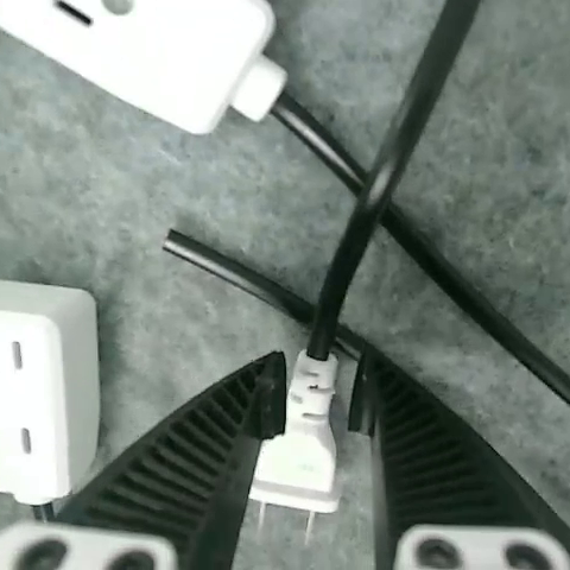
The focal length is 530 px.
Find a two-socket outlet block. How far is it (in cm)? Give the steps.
Location: (13, 381)
Endpoints: (12, 282), (20, 501)
Apparent span = sqrt((20 - 12)^2 + (501 - 282)^2) = 219 px
True span ≈ 5.2 cm
Depth = focal length * true span / apparent span = 530 * 5.2 / 219 = 12.6 cm
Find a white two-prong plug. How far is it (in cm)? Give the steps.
Location: (296, 458)
Endpoints: (292, 507), (324, 360)
Apparent span = sqrt((324 - 292)^2 + (507 - 360)^2) = 150 px
True span ≈ 3.8 cm
Depth = focal length * true span / apparent span = 530 * 3.8 / 150 = 13.4 cm
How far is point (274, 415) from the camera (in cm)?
11.7
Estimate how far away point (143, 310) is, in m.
0.13
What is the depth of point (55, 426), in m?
0.12
